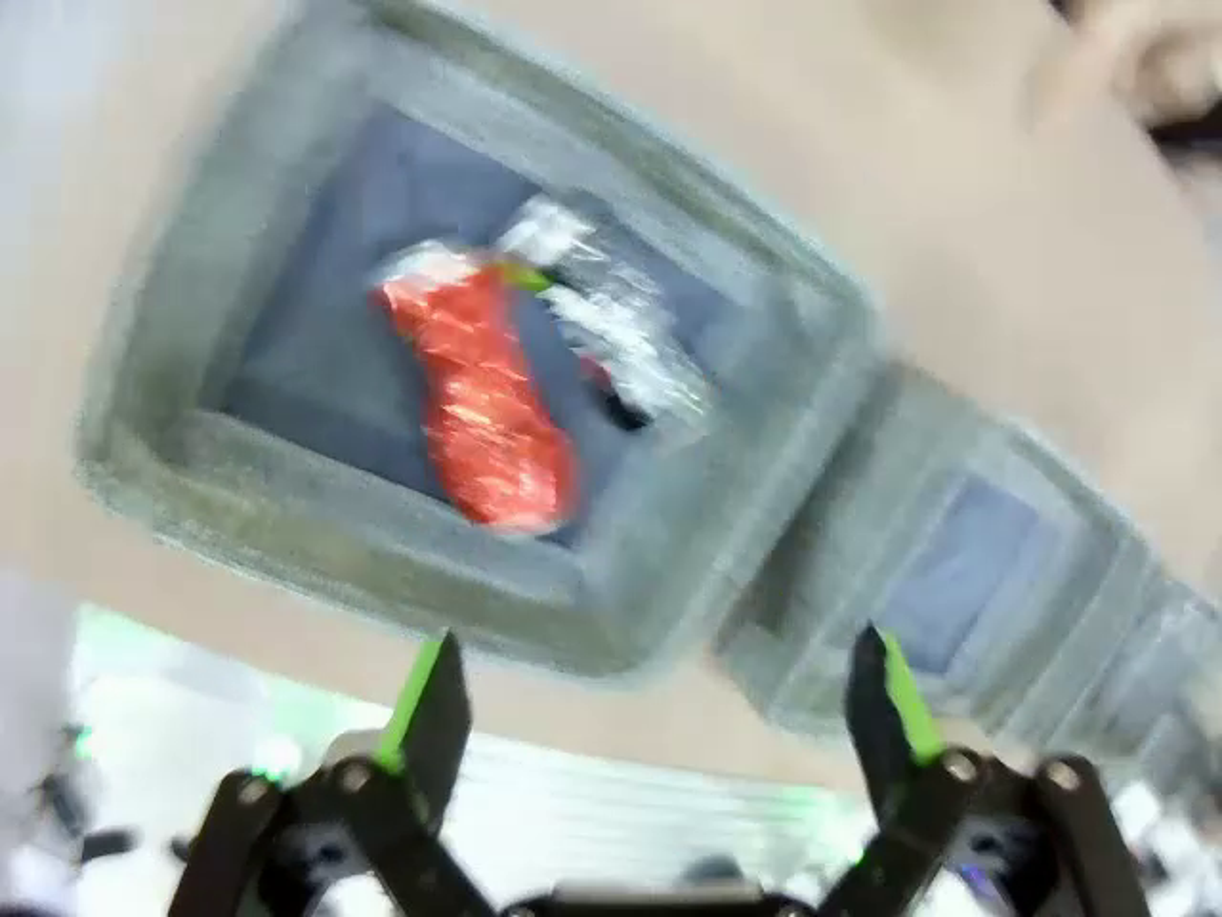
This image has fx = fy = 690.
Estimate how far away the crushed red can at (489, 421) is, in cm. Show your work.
True size ≈ 13.3 cm
Opposite edges: (418, 247), (535, 534)
Apparent size = √((535 − 418)² + (534 − 247)²) = 310 px
Distance = focal length × true size ÷ apparent size = 690 × 13.3 ÷ 310 = 29.6 cm
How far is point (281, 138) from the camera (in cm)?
24.9
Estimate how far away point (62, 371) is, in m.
0.259
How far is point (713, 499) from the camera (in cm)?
34.1
